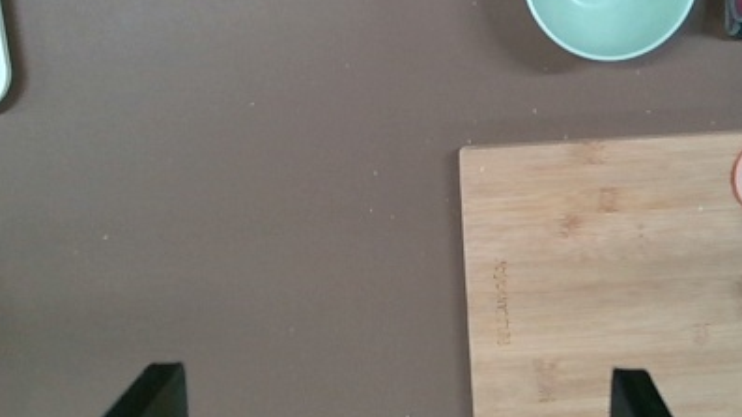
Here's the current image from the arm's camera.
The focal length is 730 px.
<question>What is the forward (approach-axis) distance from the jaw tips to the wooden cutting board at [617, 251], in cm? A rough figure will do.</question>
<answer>38 centimetres</answer>
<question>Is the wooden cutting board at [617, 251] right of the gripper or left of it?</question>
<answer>right</answer>
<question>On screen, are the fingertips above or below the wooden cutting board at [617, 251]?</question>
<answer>below</answer>
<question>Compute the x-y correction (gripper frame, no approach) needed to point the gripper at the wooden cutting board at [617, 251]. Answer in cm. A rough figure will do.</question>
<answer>14 centimetres right, 8 centimetres down</answer>
